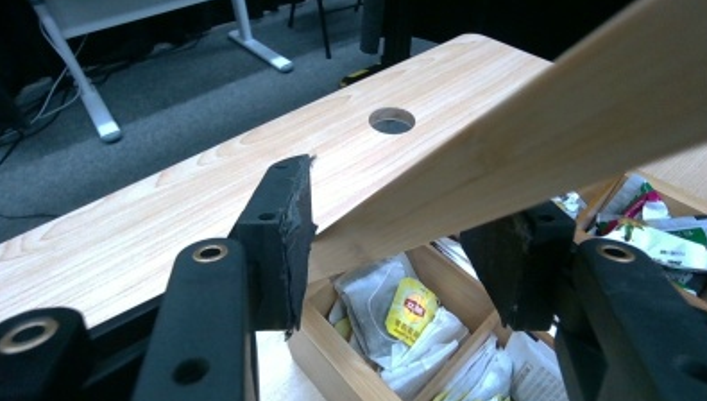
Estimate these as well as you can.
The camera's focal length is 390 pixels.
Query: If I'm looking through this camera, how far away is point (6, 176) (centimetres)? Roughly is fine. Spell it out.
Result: one hundred thirty-three centimetres
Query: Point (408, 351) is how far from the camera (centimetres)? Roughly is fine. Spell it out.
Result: twenty centimetres
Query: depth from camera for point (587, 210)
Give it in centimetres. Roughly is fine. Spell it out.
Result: twenty-three centimetres
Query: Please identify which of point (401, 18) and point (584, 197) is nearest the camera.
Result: point (584, 197)
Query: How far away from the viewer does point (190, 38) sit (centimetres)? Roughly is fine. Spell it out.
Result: two hundred two centimetres
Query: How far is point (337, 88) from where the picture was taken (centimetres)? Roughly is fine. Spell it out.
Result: one hundred sixty-nine centimetres
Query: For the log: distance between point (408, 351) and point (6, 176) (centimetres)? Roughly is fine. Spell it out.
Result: one hundred sixty-six centimetres
